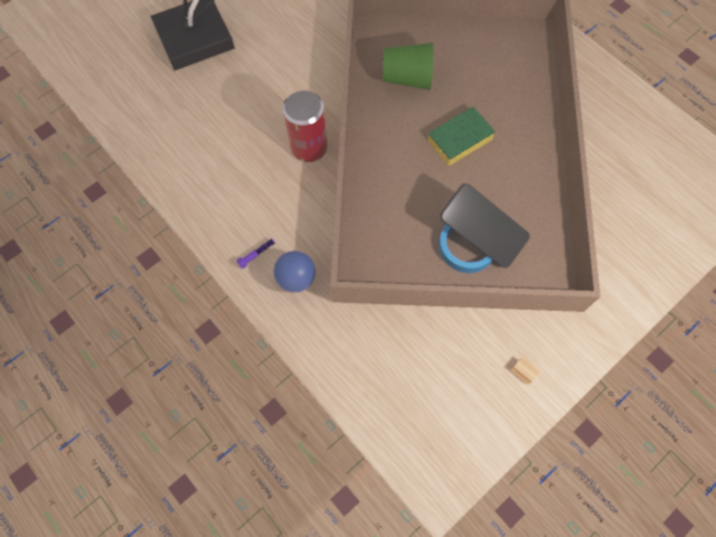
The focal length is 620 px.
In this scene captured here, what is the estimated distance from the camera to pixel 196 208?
1053 millimetres

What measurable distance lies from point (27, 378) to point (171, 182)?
1192 millimetres

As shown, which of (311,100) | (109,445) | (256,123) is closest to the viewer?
(311,100)

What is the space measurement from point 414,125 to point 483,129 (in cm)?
12.3

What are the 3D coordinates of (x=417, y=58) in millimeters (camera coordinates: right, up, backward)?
(104, 363, -1066)

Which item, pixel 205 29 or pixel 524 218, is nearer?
pixel 524 218

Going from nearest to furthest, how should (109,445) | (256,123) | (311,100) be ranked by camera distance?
(311,100) < (256,123) < (109,445)

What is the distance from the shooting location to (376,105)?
1122 millimetres

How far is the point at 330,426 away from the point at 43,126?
1.504 m

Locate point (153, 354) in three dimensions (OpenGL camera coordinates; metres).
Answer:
(-0.639, -0.268, -1.928)

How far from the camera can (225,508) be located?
1.762 meters

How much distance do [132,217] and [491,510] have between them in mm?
1479

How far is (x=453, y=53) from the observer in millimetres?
1163

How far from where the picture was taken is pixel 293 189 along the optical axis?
3.492 feet

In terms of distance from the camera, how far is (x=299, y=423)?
6.059 feet

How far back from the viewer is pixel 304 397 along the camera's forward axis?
187.4 cm

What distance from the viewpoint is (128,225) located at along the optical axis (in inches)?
82.33

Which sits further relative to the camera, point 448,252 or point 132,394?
point 132,394

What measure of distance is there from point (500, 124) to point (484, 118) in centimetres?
3.1

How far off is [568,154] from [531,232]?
0.156 meters

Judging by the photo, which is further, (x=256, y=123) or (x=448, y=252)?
(x=256, y=123)

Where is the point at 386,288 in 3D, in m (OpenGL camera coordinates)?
(0.043, -0.029, -0.918)

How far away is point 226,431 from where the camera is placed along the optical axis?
184.1 cm
